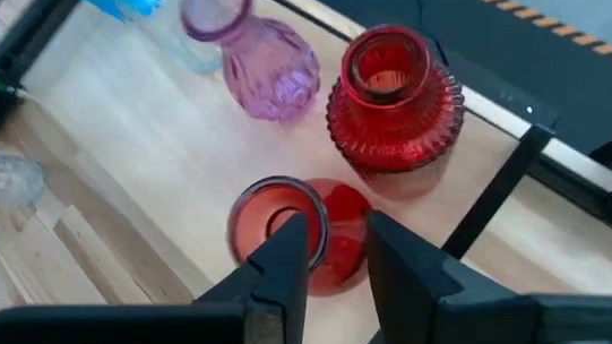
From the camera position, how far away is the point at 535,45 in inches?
45.12

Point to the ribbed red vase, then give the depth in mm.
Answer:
[396,103], 120 mm

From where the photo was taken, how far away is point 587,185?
0.320 metres

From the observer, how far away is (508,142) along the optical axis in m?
0.222

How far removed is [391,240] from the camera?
3.30 inches

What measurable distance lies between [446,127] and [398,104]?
37mm

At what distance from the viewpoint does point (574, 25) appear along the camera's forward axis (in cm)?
114.9

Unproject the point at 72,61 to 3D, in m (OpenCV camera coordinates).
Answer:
(-0.222, -0.105, 0.342)

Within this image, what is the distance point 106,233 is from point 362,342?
1.243 ft

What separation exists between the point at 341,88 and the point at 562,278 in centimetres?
29.6

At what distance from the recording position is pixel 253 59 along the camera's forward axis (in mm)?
198

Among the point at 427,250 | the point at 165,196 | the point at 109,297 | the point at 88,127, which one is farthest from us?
the point at 109,297

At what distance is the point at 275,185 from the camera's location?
0.152m

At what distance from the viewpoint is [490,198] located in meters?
0.188

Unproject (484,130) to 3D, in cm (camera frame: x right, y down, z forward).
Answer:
(11.1, -2.6, 22.7)

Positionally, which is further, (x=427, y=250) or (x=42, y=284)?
(x=42, y=284)

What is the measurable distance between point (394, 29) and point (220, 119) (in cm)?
18.8

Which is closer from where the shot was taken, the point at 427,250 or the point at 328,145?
the point at 427,250
